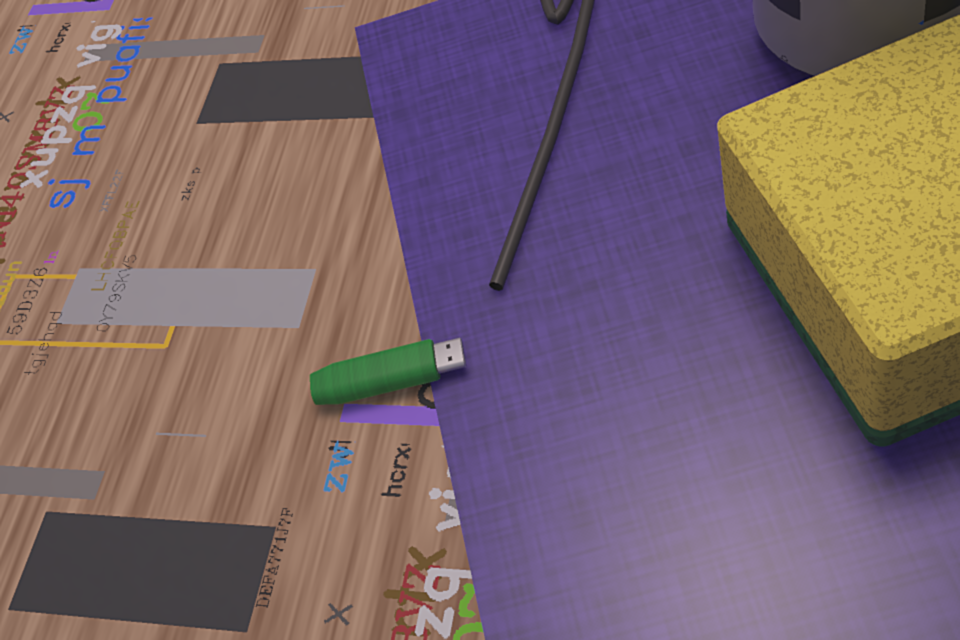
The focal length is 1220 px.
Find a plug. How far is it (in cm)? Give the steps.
Location: (385, 371)
Edges: (310, 389), (463, 352)
Size in pixels = sqrt((463 - 310)**2 + (389 - 352)**2) = 157 px
True size ~ 3.8 cm
Distance = focal length * true size / size in pixels = 1220 * 3.8 / 157 = 29.5 cm
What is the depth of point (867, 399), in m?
0.248
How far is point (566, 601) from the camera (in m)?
0.257
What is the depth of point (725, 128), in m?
0.271
